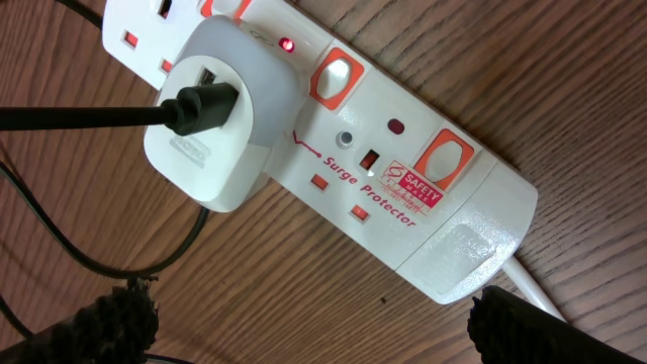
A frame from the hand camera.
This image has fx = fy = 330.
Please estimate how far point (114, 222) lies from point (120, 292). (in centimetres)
17.3 centimetres
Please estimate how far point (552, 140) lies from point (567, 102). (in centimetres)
1.6 centimetres
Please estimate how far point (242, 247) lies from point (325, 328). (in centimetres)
7.3 centimetres
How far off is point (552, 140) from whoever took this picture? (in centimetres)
13.7 centimetres
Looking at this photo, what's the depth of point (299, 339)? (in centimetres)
21.4 centimetres
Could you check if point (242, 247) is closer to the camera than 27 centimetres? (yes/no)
Yes
